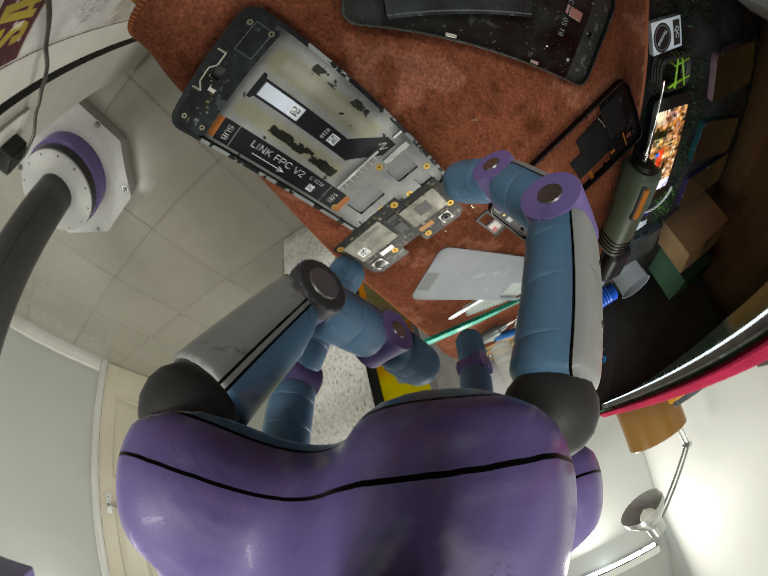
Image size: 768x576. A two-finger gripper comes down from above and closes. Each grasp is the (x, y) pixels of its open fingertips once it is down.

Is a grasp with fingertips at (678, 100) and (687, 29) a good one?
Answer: No

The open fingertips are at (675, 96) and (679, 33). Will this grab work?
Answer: Yes

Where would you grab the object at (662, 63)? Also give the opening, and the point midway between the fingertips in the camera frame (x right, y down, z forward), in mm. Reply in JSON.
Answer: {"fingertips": [[667, 95], [671, 40]], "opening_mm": 56, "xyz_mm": [237, -182, 115]}

